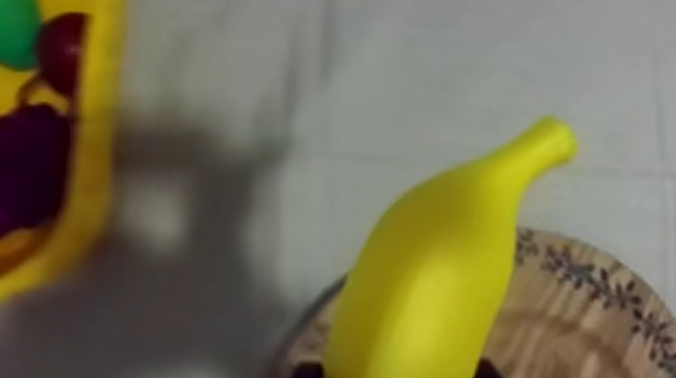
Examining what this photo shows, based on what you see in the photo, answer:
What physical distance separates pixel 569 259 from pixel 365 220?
0.133m

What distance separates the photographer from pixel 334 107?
0.366 meters

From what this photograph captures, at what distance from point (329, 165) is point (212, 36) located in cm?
11.6

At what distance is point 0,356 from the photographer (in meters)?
0.316

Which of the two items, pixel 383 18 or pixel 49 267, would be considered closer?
pixel 49 267

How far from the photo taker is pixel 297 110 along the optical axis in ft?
1.190

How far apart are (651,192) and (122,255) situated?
36.5 centimetres

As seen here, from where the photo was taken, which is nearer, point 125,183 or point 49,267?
point 49,267

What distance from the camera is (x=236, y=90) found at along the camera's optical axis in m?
0.360

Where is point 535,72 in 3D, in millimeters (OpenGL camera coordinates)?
(139, 84, -387)

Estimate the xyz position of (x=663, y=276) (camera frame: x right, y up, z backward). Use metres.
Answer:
(0.232, -0.062, -0.363)

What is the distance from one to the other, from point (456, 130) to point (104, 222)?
0.232m

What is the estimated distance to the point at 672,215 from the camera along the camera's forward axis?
37.4 centimetres

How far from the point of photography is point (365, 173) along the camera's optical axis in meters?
0.361

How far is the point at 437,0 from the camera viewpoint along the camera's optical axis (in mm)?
386

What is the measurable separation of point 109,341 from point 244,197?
0.409ft

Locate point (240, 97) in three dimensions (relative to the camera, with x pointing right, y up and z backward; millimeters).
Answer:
(-62, 58, -360)

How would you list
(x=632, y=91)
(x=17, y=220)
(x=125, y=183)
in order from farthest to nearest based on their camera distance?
(x=632, y=91) → (x=125, y=183) → (x=17, y=220)

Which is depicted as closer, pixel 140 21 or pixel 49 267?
pixel 49 267

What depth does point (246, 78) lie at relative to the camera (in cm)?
36.2

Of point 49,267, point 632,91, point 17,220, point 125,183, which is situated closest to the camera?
point 49,267

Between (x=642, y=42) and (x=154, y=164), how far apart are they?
37.4cm

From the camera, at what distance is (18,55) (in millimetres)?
307
